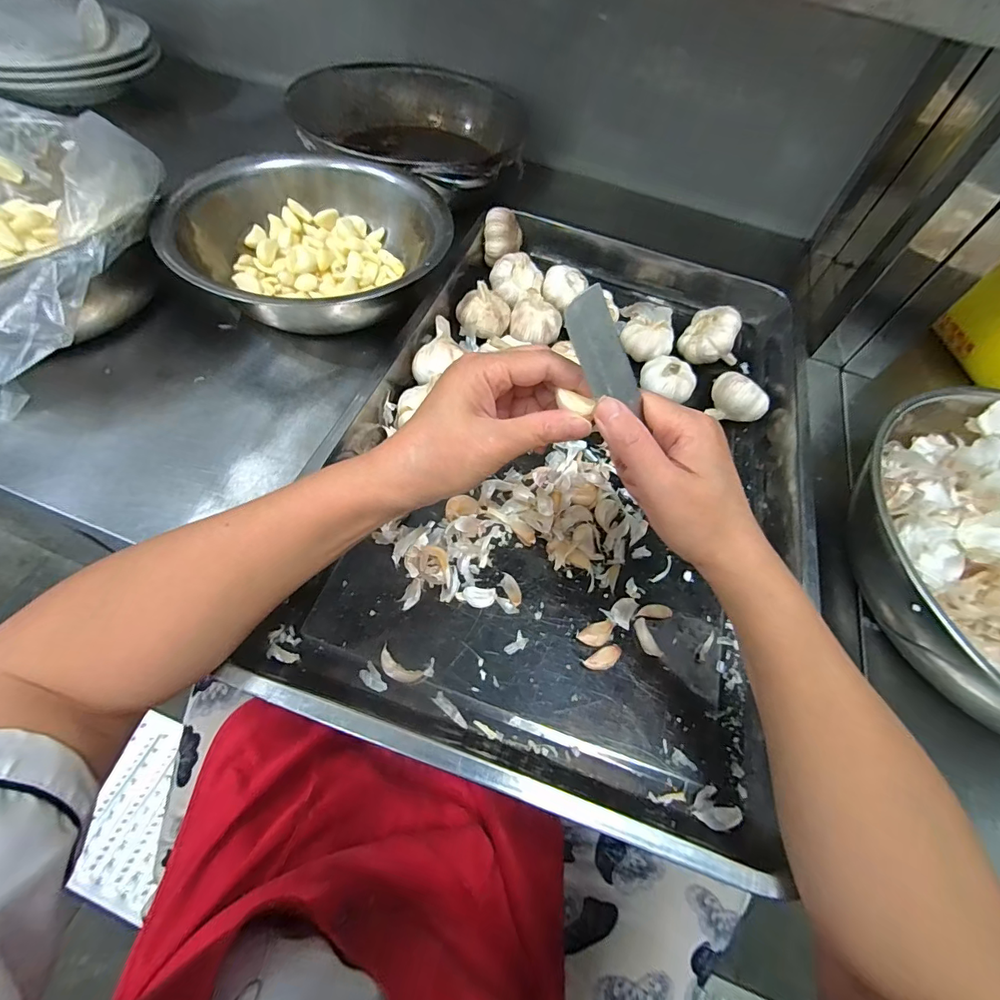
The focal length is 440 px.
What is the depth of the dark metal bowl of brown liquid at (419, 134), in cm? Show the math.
Edge pixels: (300, 76), (522, 163)
Actual size ≈ 33.7 cm
Size in pixels = √((522 - 300)² + (163 - 76)²) = 238 px
Depth = focal length × actual size / size in pixels = 440 × 33.7 / 238 = 62.3 cm
